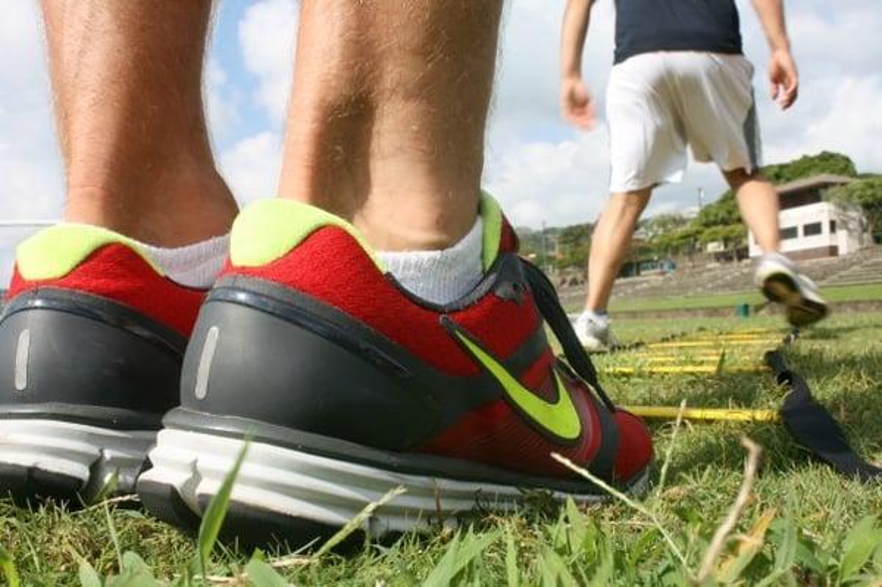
Input: Straight-line distance, the white ankle sock located at (440, 268) to the red running shoe located at (377, 392)? Report lengths in metres.
Output: 0.061
Input: Would you mind estimating how wide the red running shoe located at (377, 392) is? Report lengths in metres.
Output: 0.110
